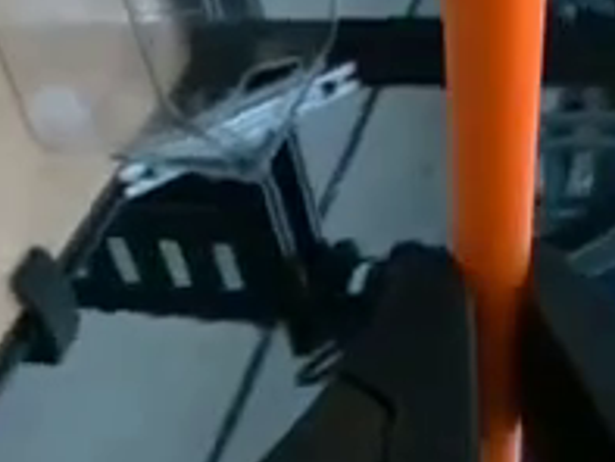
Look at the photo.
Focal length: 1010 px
The z-distance from the camera to point (213, 1) is 62.3 cm.
The camera sees point (373, 354) at a depth of 8.1 cm.
Along the camera's viewing axis, point (101, 88) is 54.5 cm out.
From where the picture was taken, point (351, 326) is about 78.8 cm away.
Point (101, 385) is more remote from the camera than point (447, 338) by 205.0 cm.
From the lens, point (60, 17) is about 50.6 cm away.
